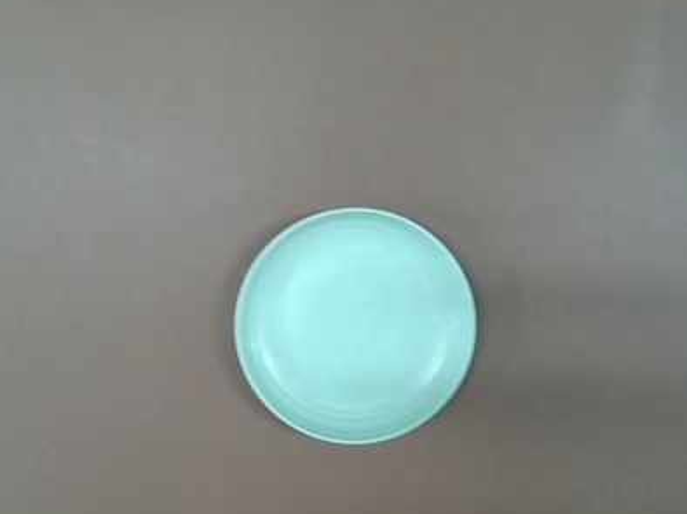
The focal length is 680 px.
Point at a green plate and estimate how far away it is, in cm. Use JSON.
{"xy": [356, 324], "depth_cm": 58.3}
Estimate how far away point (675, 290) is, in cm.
58.4
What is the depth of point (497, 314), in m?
0.59
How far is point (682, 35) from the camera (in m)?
0.55
